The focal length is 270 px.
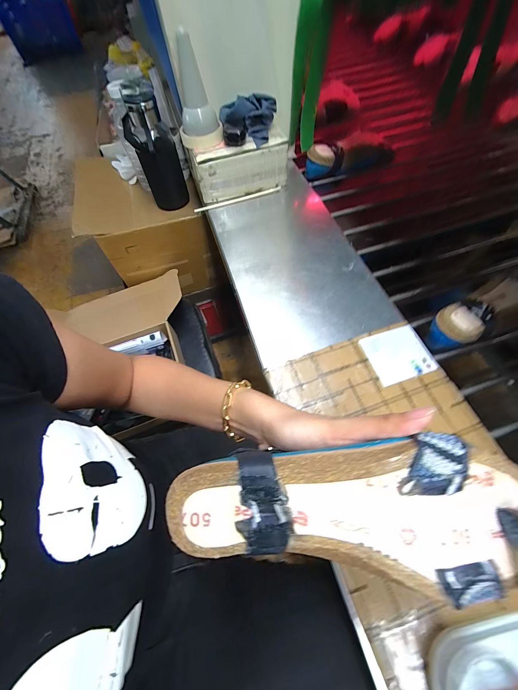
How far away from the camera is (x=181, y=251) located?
2.614 feet

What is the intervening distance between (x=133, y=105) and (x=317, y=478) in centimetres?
76.5

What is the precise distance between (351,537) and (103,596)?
0.162 metres

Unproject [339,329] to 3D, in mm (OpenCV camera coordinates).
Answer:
(126, -24, 421)

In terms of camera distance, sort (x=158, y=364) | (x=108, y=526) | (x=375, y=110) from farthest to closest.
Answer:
(x=375, y=110) > (x=158, y=364) > (x=108, y=526)

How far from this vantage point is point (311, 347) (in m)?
0.406

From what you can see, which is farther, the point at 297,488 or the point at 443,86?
the point at 443,86

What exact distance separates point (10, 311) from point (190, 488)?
0.551 feet

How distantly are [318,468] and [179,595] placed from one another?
0.298 metres

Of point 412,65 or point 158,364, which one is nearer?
point 158,364

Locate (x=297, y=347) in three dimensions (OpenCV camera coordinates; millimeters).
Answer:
(58, 3, 407)

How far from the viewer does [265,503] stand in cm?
17.4

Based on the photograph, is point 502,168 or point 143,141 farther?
point 502,168

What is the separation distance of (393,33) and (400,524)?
173.0 cm

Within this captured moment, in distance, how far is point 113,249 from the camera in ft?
2.393

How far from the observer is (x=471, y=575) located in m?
0.151

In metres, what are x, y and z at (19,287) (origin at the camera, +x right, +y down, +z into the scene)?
(-0.178, -0.042, 0.200)

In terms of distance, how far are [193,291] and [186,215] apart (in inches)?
11.74

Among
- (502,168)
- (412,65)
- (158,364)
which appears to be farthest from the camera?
(412,65)

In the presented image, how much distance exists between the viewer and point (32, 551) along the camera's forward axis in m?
0.150

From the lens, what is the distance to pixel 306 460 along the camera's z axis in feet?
0.580

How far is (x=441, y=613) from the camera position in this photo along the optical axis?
0.850 ft

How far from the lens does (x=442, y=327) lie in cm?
40.5
